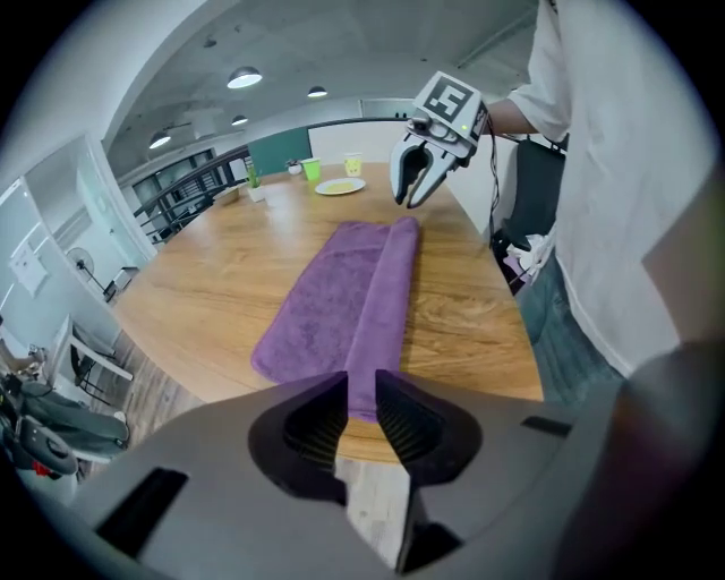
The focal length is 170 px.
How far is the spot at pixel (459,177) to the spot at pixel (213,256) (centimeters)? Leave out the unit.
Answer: 110.0
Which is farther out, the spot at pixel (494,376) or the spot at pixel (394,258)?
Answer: spot at pixel (394,258)
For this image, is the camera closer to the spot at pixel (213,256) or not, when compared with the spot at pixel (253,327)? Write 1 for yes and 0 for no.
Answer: 0
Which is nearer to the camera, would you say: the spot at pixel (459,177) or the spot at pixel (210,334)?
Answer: spot at pixel (210,334)
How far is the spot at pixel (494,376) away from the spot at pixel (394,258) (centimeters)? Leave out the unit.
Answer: 18.9
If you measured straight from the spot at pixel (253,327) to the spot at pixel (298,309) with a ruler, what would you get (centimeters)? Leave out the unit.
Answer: 6.4
